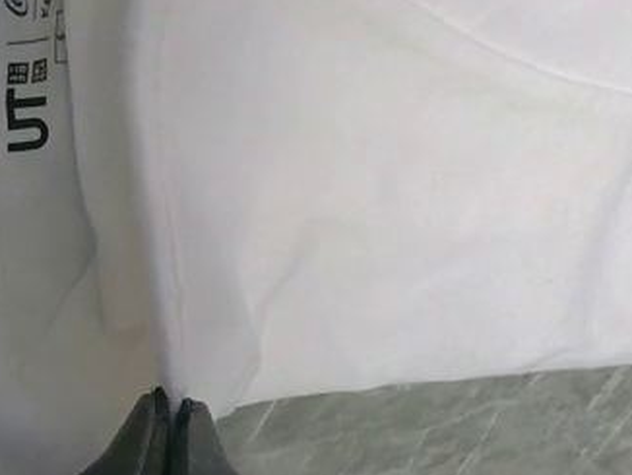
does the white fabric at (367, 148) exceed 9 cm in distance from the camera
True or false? true
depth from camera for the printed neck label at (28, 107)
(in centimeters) 17.0 cm
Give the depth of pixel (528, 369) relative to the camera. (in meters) 0.283 m
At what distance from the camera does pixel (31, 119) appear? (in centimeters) 17.1 cm
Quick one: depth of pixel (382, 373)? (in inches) 9.8 in
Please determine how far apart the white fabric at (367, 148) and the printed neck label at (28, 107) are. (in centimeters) 9.4 cm
